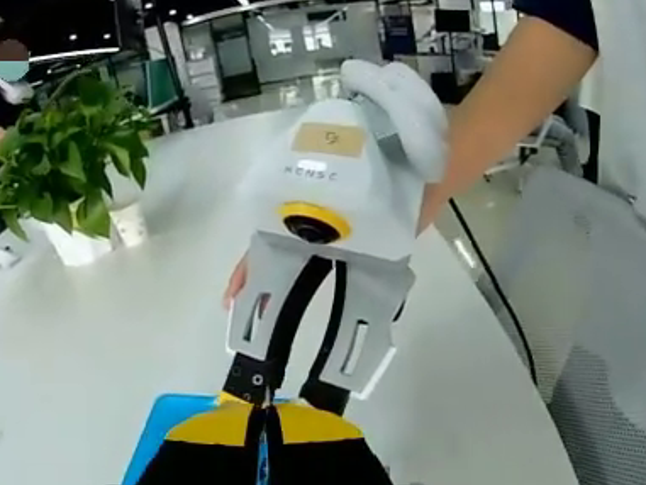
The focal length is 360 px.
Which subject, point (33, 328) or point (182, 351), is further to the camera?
point (33, 328)

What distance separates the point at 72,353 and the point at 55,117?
1.290 feet

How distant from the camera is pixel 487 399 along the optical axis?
0.908ft

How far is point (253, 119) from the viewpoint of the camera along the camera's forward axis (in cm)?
151.1

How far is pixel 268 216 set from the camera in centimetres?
13.9

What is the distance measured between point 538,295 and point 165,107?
1.732 metres

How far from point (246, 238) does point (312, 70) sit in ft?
18.539

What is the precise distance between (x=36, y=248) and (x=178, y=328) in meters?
0.585

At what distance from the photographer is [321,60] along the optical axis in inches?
212.02

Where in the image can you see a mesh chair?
[628, 326]

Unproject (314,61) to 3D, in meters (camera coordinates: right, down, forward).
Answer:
(-0.046, -2.970, 5.395)

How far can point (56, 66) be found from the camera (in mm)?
3877

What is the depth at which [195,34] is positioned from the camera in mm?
5005

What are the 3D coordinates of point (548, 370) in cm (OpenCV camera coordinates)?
(23.5, 12.5, 29.5)

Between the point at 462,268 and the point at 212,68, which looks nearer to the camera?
the point at 462,268

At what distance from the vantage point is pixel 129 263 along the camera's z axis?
551 millimetres

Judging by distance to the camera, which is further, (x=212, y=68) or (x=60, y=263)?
(x=212, y=68)

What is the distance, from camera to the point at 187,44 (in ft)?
16.730
